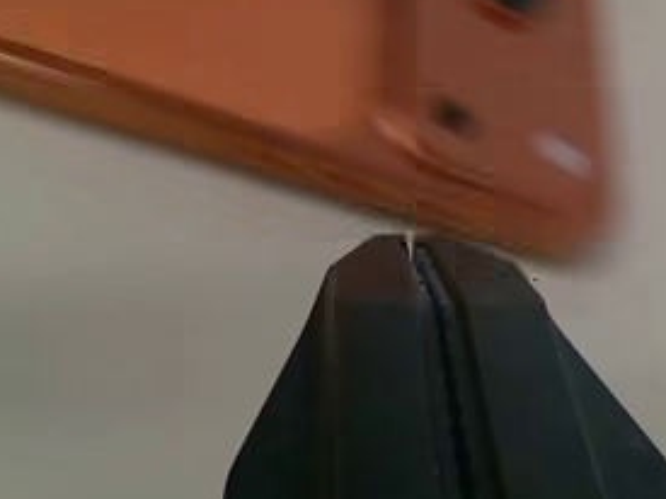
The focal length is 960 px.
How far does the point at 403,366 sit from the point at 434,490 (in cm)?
1.1

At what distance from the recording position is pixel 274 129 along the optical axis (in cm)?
14.2

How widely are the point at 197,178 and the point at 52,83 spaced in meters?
0.025

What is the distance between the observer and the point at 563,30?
0.178 metres

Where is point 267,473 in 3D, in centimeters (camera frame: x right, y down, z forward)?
(-0.5, 1.5, 6.7)

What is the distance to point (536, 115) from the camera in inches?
6.50

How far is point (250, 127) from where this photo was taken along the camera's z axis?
0.141 meters

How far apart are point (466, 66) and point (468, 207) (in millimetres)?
26

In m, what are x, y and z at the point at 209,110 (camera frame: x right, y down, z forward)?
(-0.018, -0.020, 0.139)

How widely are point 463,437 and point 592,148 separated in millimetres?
112

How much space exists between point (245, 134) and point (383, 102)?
2.5 centimetres

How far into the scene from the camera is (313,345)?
2.96 inches

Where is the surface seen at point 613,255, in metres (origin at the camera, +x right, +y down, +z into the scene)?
(0.050, 0.001, 0.172)

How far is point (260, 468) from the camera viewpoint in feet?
0.223

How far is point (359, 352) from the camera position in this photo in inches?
2.82

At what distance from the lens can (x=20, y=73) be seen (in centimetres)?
13.1

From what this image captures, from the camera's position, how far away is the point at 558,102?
0.554ft
